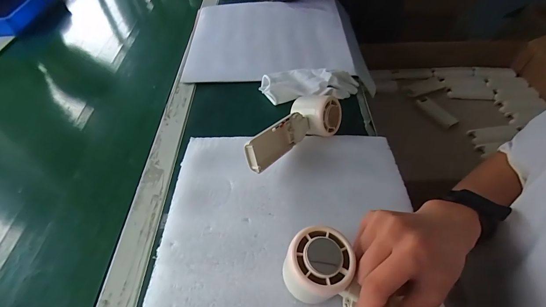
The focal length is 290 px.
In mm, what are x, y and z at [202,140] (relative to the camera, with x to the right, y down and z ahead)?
(-99, -19, 409)

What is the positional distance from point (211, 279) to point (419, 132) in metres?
0.588

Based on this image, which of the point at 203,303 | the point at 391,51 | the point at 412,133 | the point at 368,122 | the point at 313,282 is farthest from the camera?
the point at 391,51

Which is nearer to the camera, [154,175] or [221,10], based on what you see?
[154,175]

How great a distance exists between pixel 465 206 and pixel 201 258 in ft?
0.894

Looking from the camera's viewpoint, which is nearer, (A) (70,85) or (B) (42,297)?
(B) (42,297)

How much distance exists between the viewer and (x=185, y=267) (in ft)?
0.951

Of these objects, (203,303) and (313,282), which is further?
(203,303)

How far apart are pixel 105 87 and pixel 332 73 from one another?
3.821ft

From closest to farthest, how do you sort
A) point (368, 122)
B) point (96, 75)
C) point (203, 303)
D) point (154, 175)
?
point (203, 303) < point (154, 175) < point (368, 122) < point (96, 75)

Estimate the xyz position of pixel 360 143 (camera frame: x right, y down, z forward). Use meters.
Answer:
(0.122, -0.014, 0.404)

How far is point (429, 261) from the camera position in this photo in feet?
0.704

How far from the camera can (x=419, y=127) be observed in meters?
0.679

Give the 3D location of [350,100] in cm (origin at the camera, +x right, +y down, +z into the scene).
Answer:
(13.0, -8.9, 49.0)

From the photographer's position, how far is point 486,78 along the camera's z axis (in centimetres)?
75.9

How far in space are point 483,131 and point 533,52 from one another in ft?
1.046

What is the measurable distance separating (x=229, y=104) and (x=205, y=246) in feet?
0.887

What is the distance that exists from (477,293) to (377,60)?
61.6 cm

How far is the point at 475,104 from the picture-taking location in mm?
712

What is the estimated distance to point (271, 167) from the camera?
0.366 m

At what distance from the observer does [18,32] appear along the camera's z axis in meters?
0.668

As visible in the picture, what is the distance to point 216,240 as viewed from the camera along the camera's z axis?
1.011ft

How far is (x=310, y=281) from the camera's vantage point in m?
0.228
